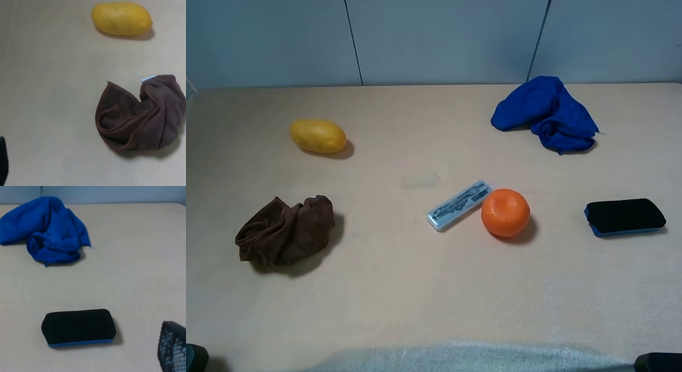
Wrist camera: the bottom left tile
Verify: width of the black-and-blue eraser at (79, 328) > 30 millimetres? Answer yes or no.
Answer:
yes
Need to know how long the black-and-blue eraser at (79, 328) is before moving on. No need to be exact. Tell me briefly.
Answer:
Roughly 122 millimetres.
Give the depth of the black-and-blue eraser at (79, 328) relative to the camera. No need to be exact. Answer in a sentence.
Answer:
I'd estimate 391 millimetres.
